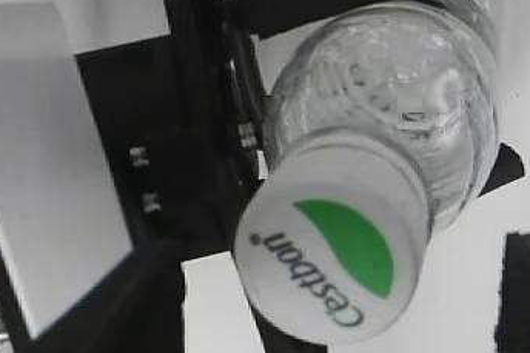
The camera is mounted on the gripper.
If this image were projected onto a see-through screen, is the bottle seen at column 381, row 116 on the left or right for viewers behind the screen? left
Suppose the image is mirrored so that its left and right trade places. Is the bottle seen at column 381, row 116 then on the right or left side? left
